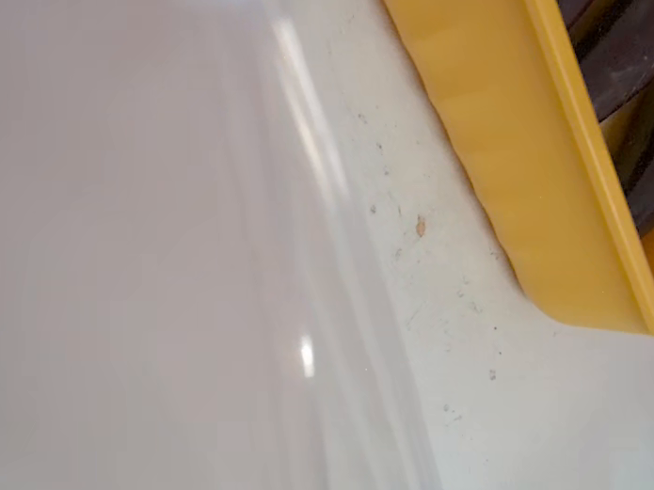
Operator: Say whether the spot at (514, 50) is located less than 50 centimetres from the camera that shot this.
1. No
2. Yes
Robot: 2.
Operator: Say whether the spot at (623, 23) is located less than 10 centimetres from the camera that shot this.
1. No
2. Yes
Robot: 1.
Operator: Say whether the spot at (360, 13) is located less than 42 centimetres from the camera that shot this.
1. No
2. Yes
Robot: 2.
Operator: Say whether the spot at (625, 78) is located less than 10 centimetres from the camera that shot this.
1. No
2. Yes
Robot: 1.
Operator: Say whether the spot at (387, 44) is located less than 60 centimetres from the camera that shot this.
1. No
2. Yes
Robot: 2.
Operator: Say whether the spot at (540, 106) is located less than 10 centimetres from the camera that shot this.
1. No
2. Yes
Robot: 1.
